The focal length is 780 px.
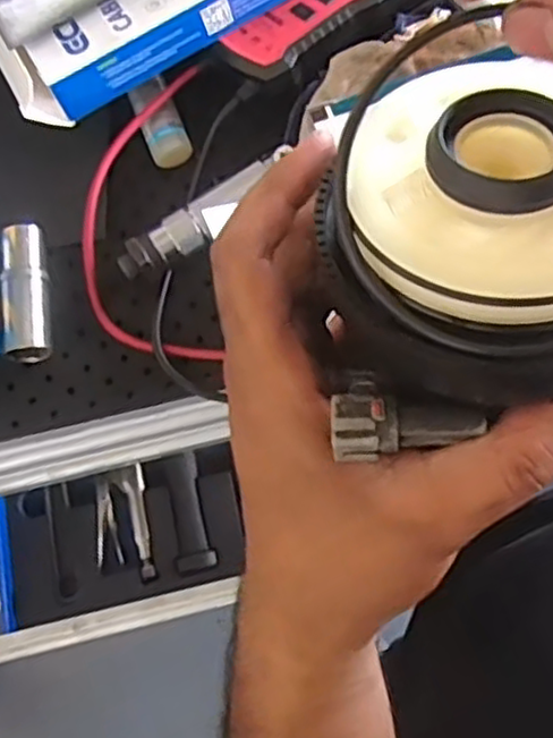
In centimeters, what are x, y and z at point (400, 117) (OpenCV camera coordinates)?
(3.4, -6.9, 20.8)

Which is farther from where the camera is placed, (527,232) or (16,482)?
(16,482)

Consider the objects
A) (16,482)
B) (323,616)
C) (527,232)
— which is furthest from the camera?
(16,482)

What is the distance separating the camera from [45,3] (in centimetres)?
42.6

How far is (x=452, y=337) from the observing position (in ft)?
0.61

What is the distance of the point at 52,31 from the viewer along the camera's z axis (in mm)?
448

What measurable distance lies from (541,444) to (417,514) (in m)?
0.04

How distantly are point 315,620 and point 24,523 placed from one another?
0.60 metres

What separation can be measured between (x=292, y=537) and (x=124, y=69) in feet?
1.05

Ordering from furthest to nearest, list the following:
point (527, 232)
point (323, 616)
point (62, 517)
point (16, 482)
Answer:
point (62, 517), point (16, 482), point (323, 616), point (527, 232)

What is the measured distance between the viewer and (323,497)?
22.7 centimetres

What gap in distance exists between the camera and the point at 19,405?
46.1 cm

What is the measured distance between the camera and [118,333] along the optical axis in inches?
18.21

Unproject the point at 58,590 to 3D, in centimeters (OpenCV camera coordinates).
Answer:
(-20.2, 20.4, 75.5)

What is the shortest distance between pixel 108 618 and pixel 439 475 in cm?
57.2

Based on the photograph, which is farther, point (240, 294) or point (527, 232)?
point (240, 294)

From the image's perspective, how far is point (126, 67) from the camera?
1.456 feet

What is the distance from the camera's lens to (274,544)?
24.2cm

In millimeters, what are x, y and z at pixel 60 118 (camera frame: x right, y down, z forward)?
(-127, -148, 451)

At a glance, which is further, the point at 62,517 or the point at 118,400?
the point at 62,517

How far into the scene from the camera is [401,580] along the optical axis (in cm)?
22.5

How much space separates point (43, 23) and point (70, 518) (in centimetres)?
47.8

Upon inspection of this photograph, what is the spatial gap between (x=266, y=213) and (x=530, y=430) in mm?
96
